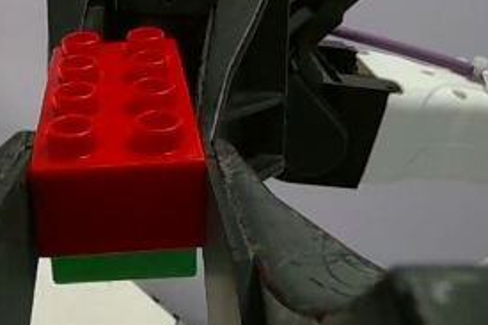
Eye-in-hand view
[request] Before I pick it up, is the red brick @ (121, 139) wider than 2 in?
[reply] No.
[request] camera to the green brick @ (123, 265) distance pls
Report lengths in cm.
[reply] 13.4 cm.
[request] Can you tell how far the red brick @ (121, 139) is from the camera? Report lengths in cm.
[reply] 13.1 cm.
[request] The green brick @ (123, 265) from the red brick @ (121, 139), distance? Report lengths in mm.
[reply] 25 mm.
